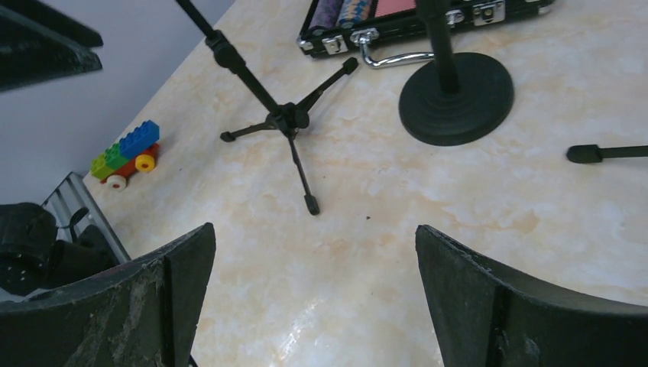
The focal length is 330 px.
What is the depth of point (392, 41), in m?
0.415
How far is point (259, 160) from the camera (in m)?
0.429
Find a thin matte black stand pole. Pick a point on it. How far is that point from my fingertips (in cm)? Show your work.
Where the fingertips would meet: pixel (315, 231), depth ≈ 14.9 cm
Thin matte black stand pole: pixel (455, 103), depth ≈ 31.5 cm
Forward = object depth − fingertip depth = 31.5 − 14.9 = 16.6 cm
Right of the fingertips ≈ 13.0 cm
Down from the fingertips ≈ -9.9 cm
Total distance = √(forward² + right² + down²) = √(16.6² + 13.0² + (-9.9)²) = 23.3 cm
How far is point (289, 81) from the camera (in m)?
0.479
